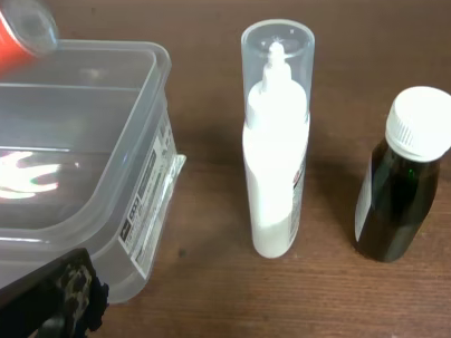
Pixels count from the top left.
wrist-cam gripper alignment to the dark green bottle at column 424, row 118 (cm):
right 6.7, then up 1.4
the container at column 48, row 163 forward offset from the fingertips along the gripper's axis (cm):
17.8
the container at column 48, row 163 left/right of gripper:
left
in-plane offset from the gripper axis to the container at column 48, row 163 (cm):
left 17.5, then down 6.7
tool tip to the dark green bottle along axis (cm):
7.2
